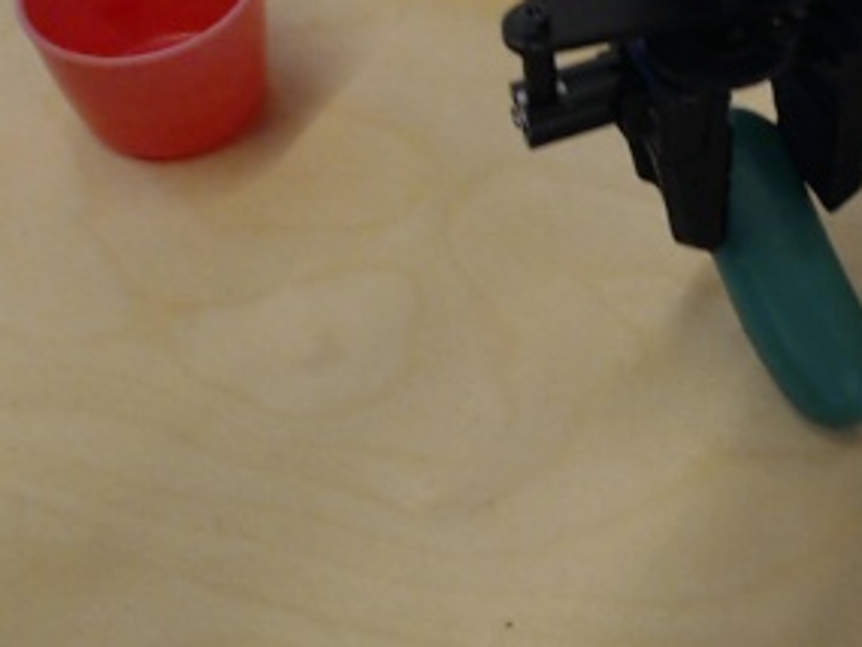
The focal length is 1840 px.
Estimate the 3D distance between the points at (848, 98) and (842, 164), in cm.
2.1
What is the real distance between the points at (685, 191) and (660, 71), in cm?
3.0
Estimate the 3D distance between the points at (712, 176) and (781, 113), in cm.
4.2
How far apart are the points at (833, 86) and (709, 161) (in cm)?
3.1
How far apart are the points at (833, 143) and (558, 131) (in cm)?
6.3
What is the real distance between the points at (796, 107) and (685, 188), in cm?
4.1
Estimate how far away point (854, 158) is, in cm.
38.6
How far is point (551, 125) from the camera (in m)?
0.351
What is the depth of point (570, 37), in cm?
33.6
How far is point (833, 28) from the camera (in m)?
0.365
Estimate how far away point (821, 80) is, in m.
0.384
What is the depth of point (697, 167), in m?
0.364
